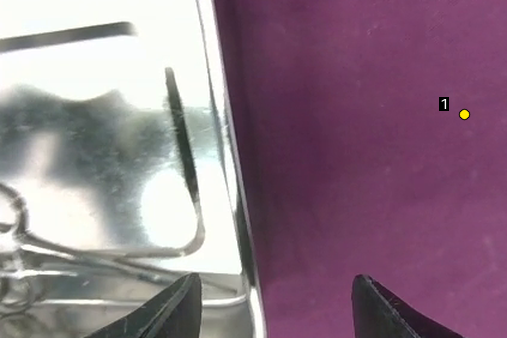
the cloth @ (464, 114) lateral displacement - 6.3 cm to the right.
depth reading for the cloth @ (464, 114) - 15.8 cm.
